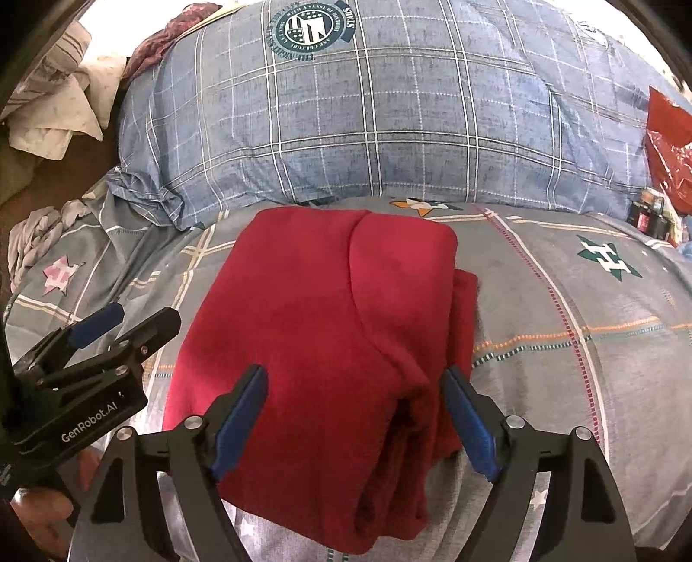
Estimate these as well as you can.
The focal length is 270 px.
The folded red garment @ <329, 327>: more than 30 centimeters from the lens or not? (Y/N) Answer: N
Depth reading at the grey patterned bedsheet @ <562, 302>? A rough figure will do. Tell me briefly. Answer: Its depth is about 19 centimeters.
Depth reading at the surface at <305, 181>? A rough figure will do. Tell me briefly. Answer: The depth is 40 centimeters.
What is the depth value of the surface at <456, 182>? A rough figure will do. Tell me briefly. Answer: It's about 36 centimeters away.
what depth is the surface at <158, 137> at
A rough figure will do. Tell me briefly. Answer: 37 centimeters or so.
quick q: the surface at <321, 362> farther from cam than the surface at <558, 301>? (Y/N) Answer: N
